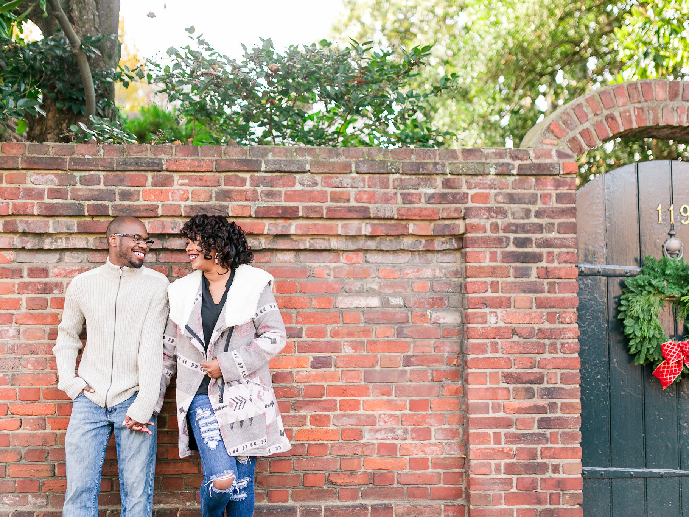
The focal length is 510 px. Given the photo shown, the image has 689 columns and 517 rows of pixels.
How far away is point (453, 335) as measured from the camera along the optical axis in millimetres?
3117

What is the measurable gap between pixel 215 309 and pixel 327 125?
3141 millimetres

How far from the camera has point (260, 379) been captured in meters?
2.64

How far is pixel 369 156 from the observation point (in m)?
3.08

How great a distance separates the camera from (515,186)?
3.08m

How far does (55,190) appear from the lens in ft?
9.71

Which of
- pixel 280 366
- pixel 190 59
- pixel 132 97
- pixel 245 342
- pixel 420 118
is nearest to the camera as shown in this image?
pixel 245 342

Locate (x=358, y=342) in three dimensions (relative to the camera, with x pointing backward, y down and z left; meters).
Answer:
(-3.09, 0.51, -0.09)

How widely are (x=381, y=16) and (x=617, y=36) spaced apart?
705 centimetres

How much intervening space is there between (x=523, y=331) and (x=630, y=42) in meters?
4.62

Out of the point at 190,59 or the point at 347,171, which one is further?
the point at 190,59

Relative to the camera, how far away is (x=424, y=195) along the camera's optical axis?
10.1ft

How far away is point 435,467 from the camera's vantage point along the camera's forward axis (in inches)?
120

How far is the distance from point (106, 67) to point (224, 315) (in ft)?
11.1

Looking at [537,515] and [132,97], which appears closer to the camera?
[537,515]

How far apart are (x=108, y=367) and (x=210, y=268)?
73cm

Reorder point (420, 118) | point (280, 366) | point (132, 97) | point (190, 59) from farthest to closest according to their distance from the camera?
point (132, 97), point (420, 118), point (190, 59), point (280, 366)

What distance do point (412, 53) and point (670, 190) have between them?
2150mm

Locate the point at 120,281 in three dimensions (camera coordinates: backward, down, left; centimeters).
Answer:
(-272, 12, 119)

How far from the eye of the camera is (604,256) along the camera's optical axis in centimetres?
330

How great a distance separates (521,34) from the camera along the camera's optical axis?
9.11 m

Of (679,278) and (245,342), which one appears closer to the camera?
(245,342)

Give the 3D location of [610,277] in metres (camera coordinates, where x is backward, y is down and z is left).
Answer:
(-3.29, 0.12, -1.72)
